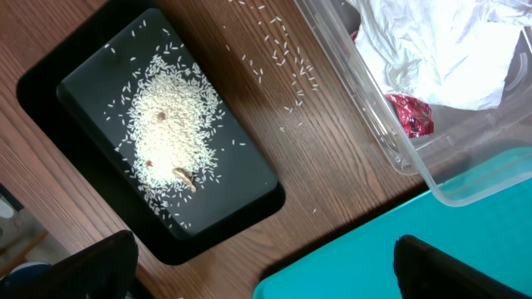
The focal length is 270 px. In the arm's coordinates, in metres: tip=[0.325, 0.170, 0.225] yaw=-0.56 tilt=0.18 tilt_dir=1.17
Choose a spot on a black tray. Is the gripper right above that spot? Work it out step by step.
Black tray: at (65, 104)
Going straight down, the gripper lands at: (272, 124)
Offset right in the picture ≈ -0.249 m
Offset up in the picture ≈ 0.019 m
Picture right, in the arm's axes = (cos(yaw), sin(yaw)) = (cos(-0.56), sin(-0.56)) = (0.847, -0.531)
Picture up, in the arm's axes = (-sin(yaw), cos(yaw)) = (0.531, 0.847)
Move = offset right × picture right + offset up × picture up = -0.249 × (0.847, -0.531) + 0.019 × (0.531, 0.847) = (-0.201, 0.148) m
New position = tip + move = (0.325, 0.170) + (-0.201, 0.148) = (0.124, 0.318) m
Distance to move = √((-0.201)² + 0.148²) = 0.250 m
Lined up (within 0.02 m)? 0.250 ≥ 0.02, so no
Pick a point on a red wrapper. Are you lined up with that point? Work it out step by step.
Red wrapper: at (414, 111)
Going straight down, the gripper lands at: (272, 124)
Offset right in the picture ≈ 0.149 m
Offset up in the picture ≈ 0.022 m
Picture right, in the arm's axes = (cos(yaw), sin(yaw)) = (cos(-0.56), sin(-0.56)) = (0.847, -0.531)
Picture up, in the arm's axes = (-sin(yaw), cos(yaw)) = (0.531, 0.847)
Move = offset right × picture right + offset up × picture up = 0.149 × (0.847, -0.531) + 0.022 × (0.531, 0.847) = (0.138, -0.060) m
New position = tip + move = (0.325, 0.170) + (0.138, -0.060) = (0.463, 0.110) m
Distance to move = √(0.138² + (-0.060)²) = 0.150 m
Lined up (within 0.02 m)? 0.150 ≥ 0.02, so no
